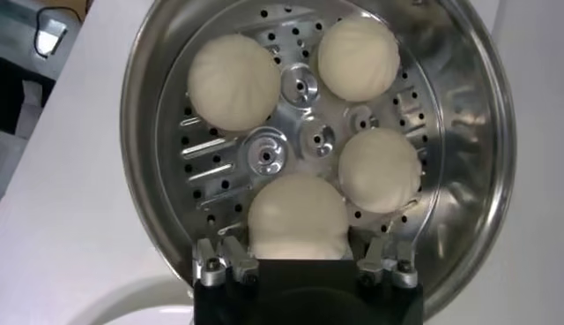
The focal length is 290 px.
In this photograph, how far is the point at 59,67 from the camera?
80.8 cm

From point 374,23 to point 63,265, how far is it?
430mm

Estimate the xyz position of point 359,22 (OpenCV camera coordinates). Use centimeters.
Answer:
(6.4, -12.0, 24.5)

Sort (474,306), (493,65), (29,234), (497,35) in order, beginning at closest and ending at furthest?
1. (493,65)
2. (29,234)
3. (474,306)
4. (497,35)

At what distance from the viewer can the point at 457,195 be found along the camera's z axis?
0.810 feet

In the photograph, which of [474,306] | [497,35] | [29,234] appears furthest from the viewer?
[497,35]

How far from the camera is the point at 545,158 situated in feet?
1.650

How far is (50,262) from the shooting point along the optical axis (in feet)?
1.113

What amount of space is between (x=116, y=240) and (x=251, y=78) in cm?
28.3

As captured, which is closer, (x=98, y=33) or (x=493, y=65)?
(x=493, y=65)

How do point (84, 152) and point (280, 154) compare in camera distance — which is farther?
point (84, 152)

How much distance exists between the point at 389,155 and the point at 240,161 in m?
0.126

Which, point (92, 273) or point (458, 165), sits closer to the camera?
point (458, 165)

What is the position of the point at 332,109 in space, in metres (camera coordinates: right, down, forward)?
(0.044, -0.050, 0.270)

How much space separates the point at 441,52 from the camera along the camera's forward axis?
259mm

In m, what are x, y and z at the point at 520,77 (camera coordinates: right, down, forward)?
(0.376, -0.138, 0.458)

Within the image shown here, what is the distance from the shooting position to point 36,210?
34.0cm

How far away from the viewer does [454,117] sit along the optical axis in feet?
0.860

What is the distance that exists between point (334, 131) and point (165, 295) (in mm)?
296

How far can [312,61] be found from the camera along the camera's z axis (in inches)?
10.72

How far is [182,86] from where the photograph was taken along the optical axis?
0.787 ft

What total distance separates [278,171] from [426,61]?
176 millimetres

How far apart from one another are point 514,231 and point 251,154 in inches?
19.60
